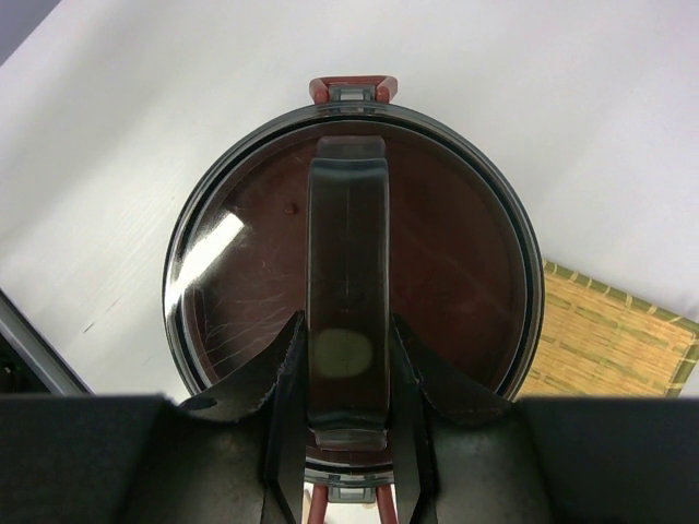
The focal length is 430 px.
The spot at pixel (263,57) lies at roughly 0.433 meters from the camera.
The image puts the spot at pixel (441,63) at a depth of 0.414 meters.
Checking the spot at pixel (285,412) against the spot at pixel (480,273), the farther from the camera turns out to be the spot at pixel (480,273).
